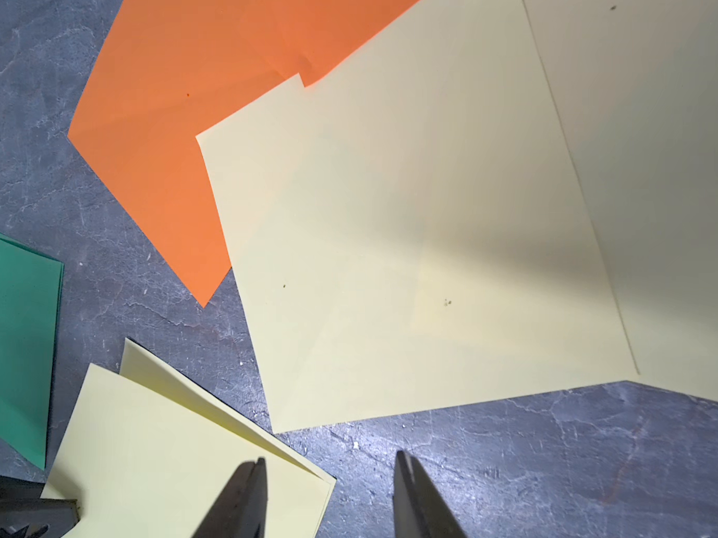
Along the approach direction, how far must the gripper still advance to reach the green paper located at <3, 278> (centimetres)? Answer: 24.6 cm in the pointing direction.
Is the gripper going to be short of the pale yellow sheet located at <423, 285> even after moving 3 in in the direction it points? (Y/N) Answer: Y
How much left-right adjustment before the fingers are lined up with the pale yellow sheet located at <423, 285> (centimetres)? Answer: Maybe 5.1 cm to the right.
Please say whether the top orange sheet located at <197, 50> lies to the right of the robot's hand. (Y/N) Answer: N
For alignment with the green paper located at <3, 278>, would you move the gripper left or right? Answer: Going by the photo, left.
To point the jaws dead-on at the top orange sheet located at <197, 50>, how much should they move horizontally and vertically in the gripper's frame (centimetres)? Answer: In the gripper's own frame, pointing the fingers straight at the top orange sheet located at <197, 50> calls for a shift of 8.6 cm to the left and 11.8 cm up.
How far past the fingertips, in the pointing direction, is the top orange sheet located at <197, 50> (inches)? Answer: The top orange sheet located at <197, 50> is 8.4 in ahead.
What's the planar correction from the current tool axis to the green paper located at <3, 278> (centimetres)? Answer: In the end effector's frame, pointing the fingers straight at the green paper located at <3, 278> calls for a shift of 31.6 cm to the left and 5.4 cm down.
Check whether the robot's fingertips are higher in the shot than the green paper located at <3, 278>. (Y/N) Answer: N.
